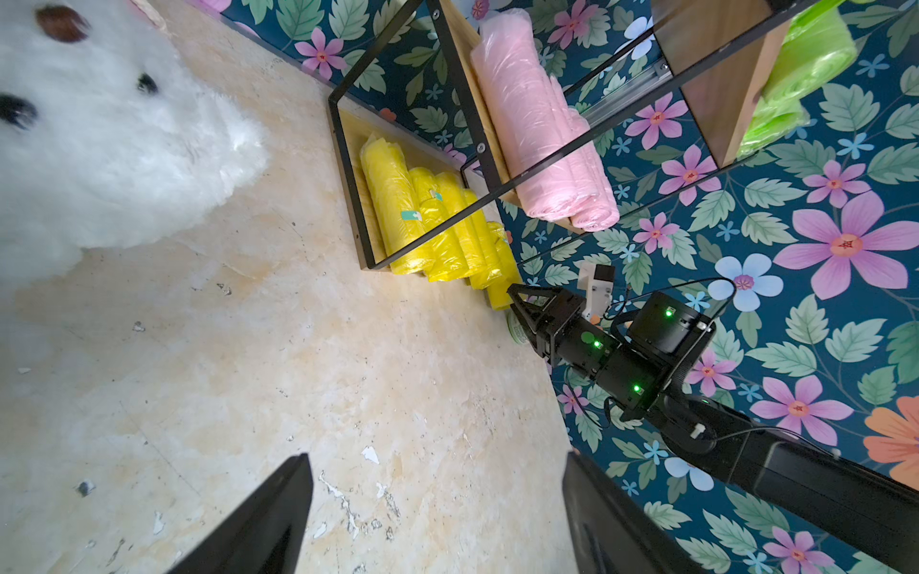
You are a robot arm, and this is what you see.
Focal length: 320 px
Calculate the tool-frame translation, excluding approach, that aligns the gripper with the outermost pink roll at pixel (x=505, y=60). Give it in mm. 50 right and 126 up
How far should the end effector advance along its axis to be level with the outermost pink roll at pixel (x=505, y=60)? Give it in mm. 248
